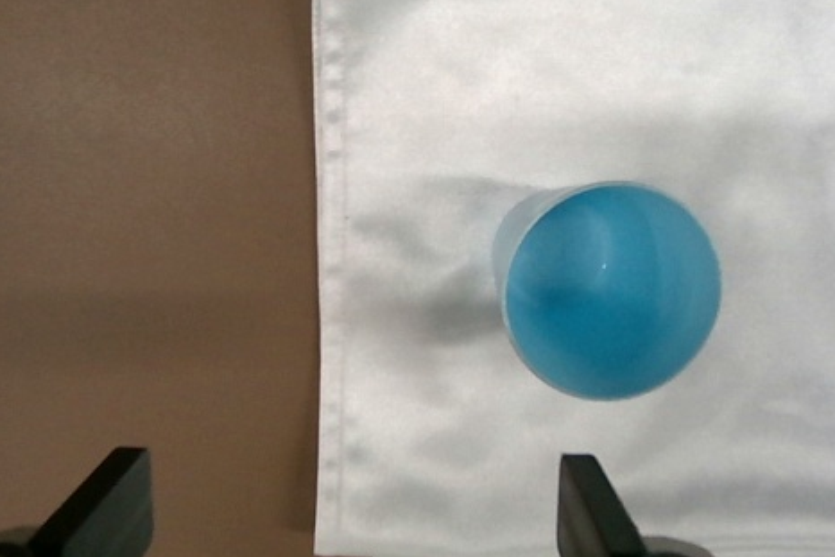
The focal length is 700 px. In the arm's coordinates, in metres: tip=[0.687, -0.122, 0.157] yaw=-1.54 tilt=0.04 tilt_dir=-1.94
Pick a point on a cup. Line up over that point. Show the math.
Cup: at (611, 292)
Going straight down, the gripper lands at: (365, 323)
Error right in the picture ≈ 0.110 m
Error up in the picture ≈ 0.014 m
Picture right, in the arm's axes = (cos(yaw), sin(yaw)) = (cos(-1.54), sin(-1.54)) = (0.031, -1.000)
Picture up, in the arm's axes = (-sin(yaw), cos(yaw)) = (1.000, 0.031)
Move = error right × picture right + error up × picture up = 0.110 × (0.031, -1.000) + 0.014 × (1.000, 0.031) = (0.017, -0.110) m
New position = tip + move = (0.687, -0.122) + (0.017, -0.110) = (0.704, -0.232) m
Length of the move = √(0.017² + (-0.110)²) = 0.111 m
Lined up to begin with (within 0.02 m)? 0.111 ≥ 0.02, so no
